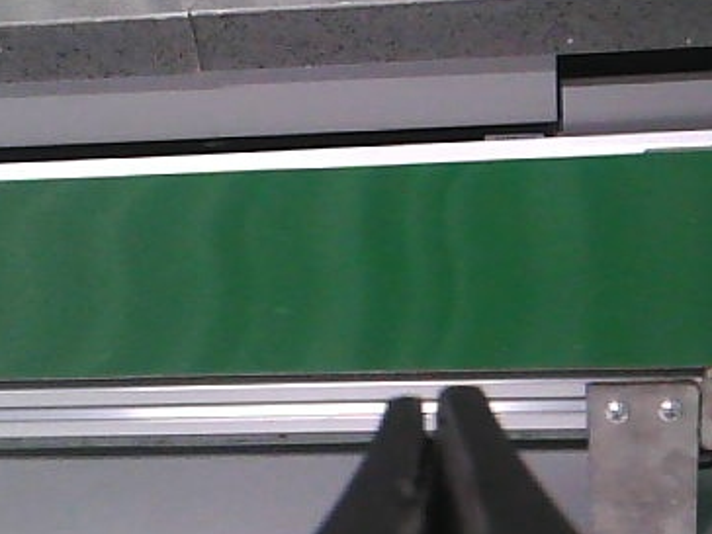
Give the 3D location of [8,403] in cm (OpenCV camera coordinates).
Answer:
(-11.1, 4.3, 32.5)

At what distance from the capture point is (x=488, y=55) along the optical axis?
567 millimetres

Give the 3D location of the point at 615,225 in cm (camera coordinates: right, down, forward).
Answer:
(9.8, -1.5, 35.9)

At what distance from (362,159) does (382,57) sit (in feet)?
0.216

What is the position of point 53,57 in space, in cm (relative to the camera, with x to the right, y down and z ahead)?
(-18.9, -13.2, 61.5)

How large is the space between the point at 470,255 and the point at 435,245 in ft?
0.051

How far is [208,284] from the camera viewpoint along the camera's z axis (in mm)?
359

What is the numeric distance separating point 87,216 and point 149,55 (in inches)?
8.50

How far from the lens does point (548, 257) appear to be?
13.65 inches

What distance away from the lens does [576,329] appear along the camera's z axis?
308 mm

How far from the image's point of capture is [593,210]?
1.218ft

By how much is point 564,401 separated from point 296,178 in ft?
0.585

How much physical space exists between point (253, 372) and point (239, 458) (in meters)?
0.085

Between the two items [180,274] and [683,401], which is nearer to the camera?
[683,401]

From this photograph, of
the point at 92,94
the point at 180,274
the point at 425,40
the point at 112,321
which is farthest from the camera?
the point at 92,94

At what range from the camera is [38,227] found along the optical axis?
414 millimetres

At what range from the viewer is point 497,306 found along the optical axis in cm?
32.5

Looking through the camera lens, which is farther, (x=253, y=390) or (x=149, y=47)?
(x=149, y=47)

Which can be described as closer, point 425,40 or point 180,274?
point 180,274

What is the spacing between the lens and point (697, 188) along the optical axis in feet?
1.235

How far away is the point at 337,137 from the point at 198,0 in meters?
0.122

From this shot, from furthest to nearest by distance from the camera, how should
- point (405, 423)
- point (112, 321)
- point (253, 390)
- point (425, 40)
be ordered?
point (425, 40) → point (112, 321) → point (253, 390) → point (405, 423)

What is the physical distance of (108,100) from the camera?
0.636 meters
